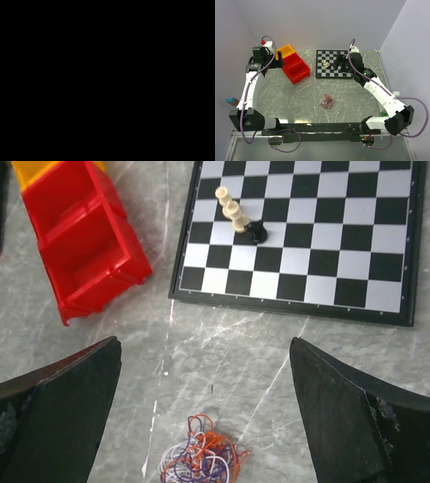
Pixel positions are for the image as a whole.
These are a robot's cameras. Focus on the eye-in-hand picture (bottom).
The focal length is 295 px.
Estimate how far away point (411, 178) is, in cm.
35.8
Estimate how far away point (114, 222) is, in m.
0.422
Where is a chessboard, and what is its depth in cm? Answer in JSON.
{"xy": [315, 212], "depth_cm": 38.9}
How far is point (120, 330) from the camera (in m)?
0.481
